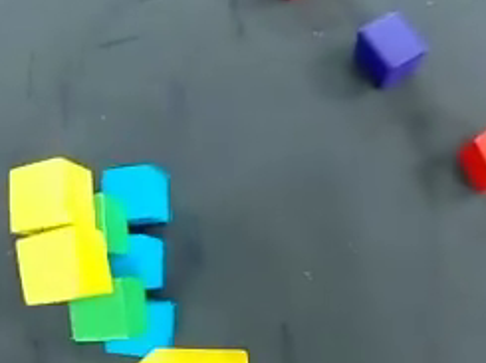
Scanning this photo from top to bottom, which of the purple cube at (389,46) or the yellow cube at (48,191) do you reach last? the yellow cube
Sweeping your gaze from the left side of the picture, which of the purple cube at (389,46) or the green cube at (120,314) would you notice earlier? the green cube
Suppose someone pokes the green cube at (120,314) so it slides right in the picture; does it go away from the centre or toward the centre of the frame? toward the centre
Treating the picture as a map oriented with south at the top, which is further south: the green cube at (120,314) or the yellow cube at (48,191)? the yellow cube
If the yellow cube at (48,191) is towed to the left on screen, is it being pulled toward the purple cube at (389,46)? no
